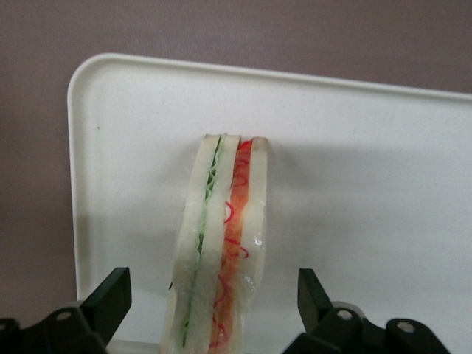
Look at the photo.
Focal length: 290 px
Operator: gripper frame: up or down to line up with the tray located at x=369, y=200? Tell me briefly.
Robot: Move up.
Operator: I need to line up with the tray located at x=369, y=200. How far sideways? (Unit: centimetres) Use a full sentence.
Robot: Compared with the fingertips, the tray located at x=369, y=200 sits off to the side by 11.6 centimetres right.
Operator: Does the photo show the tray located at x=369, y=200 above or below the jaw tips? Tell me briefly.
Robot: In the photo, the tray located at x=369, y=200 is above the jaw tips.
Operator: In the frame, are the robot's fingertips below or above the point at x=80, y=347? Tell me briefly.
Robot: The robot's fingertips appear above the point at x=80, y=347 in the frame.
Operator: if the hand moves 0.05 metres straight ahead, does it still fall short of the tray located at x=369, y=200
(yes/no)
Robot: yes
